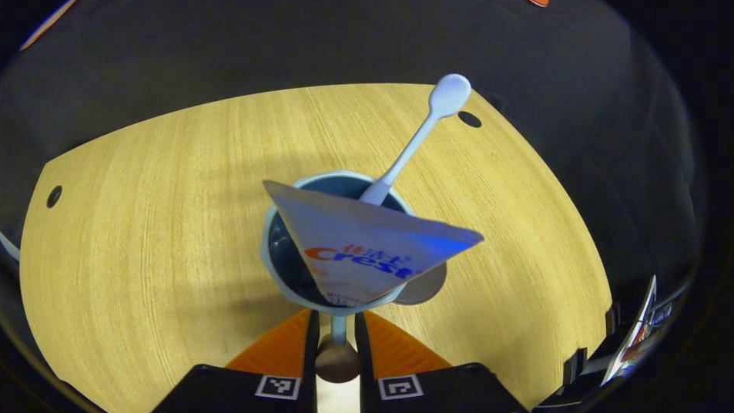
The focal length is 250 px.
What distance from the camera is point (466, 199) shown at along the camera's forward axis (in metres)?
0.333

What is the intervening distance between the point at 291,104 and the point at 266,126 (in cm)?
7.5

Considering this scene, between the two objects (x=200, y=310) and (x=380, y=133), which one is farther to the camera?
(x=380, y=133)

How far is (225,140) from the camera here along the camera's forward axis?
0.986 ft

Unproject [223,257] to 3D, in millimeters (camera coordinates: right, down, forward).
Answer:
(-151, 63, 225)

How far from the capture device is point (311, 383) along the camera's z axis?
6.4cm

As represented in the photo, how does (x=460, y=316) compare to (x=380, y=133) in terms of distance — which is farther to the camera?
(x=380, y=133)

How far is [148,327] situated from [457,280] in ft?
1.193

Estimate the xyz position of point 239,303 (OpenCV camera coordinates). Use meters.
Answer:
(-0.125, 0.114, 0.208)

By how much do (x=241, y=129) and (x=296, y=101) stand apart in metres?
0.114

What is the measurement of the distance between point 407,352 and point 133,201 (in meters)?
0.366

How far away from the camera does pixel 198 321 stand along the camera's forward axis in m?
0.184

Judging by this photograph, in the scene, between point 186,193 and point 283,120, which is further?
point 283,120

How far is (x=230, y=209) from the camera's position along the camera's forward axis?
25.3 centimetres

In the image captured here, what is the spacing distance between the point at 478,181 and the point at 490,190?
25 millimetres

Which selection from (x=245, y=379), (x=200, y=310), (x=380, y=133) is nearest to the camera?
(x=245, y=379)

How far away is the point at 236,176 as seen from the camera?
27.6cm

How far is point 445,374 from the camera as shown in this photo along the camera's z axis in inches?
2.58

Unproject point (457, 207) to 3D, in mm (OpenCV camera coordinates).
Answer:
(125, 2, 322)

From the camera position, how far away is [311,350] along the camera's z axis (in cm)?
8.9

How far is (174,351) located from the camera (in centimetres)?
15.6

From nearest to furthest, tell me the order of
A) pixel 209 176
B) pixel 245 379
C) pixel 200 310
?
1. pixel 245 379
2. pixel 200 310
3. pixel 209 176

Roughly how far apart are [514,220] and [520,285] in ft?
0.376
